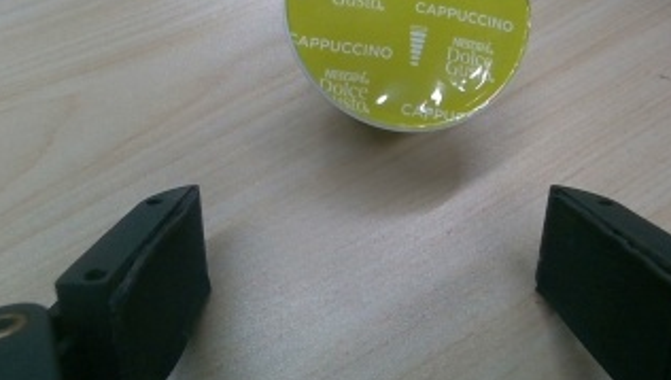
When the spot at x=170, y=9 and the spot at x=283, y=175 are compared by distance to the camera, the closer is the spot at x=283, y=175.
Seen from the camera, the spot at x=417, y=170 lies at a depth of 12.4 centimetres.
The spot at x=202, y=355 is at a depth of 10.1 centimetres.
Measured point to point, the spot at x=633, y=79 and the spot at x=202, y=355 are 14.5 centimetres apart.
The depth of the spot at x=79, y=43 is 14.5 centimetres.
